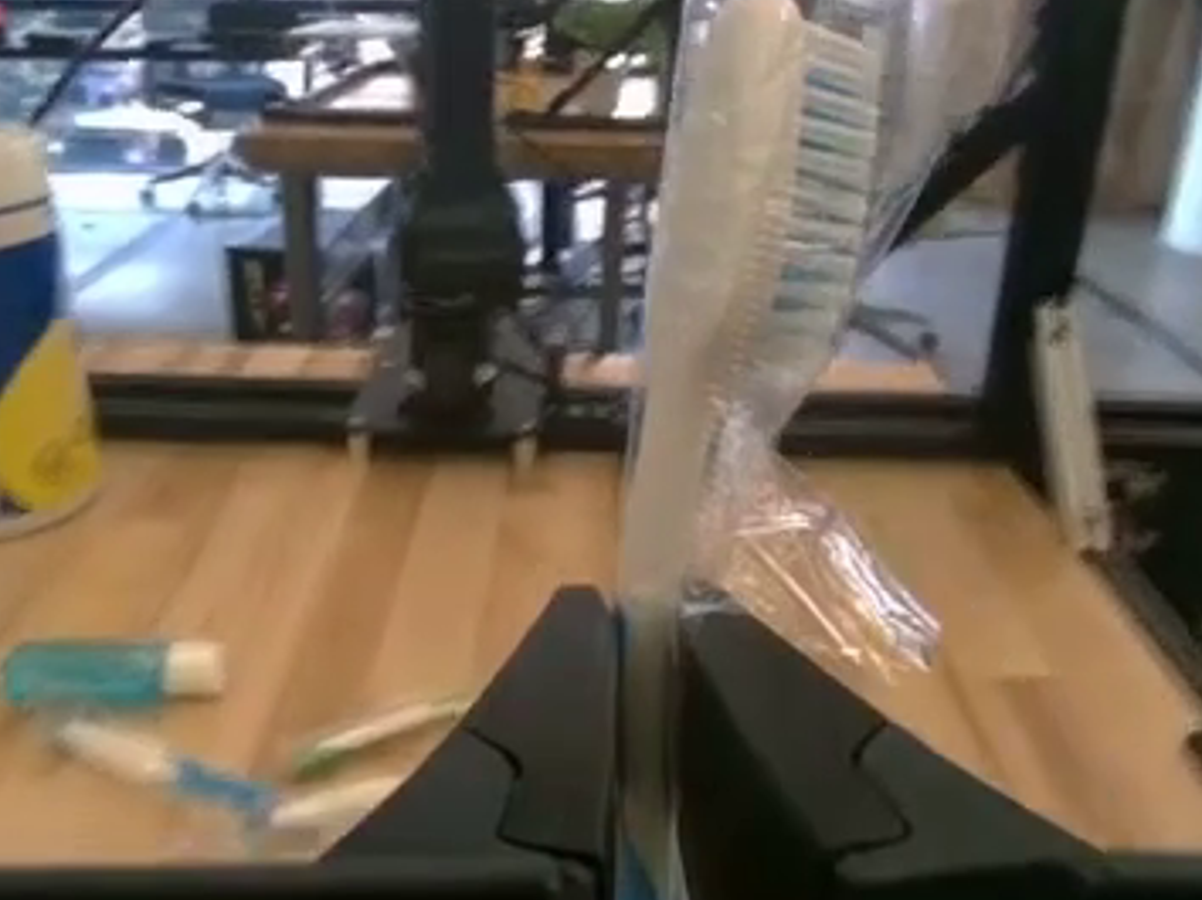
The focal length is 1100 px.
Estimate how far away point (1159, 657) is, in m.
0.511
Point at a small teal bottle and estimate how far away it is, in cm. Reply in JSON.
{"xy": [96, 674], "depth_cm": 46.7}
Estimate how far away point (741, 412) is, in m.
0.104
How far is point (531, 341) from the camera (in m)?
0.732
